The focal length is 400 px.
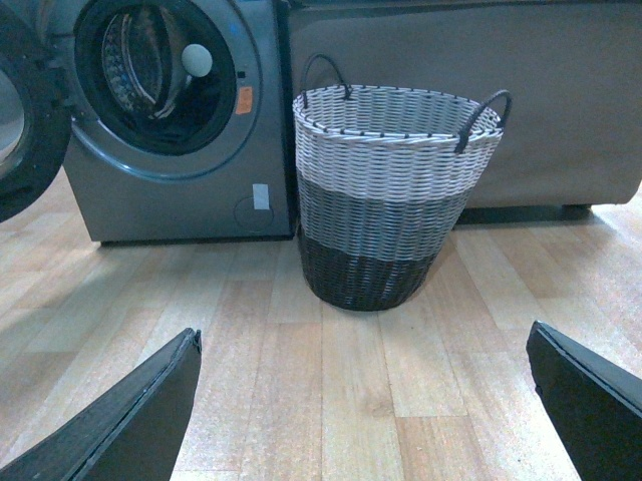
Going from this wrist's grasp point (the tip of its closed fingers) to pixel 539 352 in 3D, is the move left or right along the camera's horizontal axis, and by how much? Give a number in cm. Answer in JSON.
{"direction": "right", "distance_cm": 4.2}

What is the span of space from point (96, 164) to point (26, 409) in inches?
21.35

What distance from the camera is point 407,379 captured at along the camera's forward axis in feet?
2.41

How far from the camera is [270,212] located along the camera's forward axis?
1048mm

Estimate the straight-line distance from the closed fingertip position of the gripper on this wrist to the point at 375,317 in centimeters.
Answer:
80.9

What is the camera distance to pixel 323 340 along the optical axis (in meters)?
0.84

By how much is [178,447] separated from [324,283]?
81.9 centimetres

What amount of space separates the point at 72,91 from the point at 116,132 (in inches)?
4.49

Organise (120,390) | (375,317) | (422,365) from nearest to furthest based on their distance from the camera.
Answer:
(120,390) → (422,365) → (375,317)

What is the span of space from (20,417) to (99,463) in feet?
2.69

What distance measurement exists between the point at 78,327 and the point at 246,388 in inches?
17.25

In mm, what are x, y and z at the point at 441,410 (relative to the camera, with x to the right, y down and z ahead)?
(202, 277, 667)

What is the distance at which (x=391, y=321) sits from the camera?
0.88 meters

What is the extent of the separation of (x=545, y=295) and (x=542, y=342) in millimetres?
972

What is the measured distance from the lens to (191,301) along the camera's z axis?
94.6 centimetres

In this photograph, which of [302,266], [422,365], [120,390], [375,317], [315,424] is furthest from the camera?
[302,266]

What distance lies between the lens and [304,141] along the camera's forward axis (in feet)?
2.50

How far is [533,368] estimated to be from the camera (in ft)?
0.32

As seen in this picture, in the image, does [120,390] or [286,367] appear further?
[286,367]

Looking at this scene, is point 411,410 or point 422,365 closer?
point 411,410

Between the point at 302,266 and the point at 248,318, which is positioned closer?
the point at 248,318

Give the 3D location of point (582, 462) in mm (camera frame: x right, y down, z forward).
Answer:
(53, 44, 81)

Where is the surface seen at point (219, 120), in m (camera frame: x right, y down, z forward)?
(-0.235, -0.287, 0.917)

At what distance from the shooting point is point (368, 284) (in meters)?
0.85

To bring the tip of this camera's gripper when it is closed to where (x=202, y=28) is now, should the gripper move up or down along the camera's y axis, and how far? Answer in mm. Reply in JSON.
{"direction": "up", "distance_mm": 469}

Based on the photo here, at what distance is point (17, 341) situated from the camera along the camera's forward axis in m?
0.85

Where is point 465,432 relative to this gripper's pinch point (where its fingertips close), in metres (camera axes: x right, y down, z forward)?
(0.219, 0.272, 0.523)
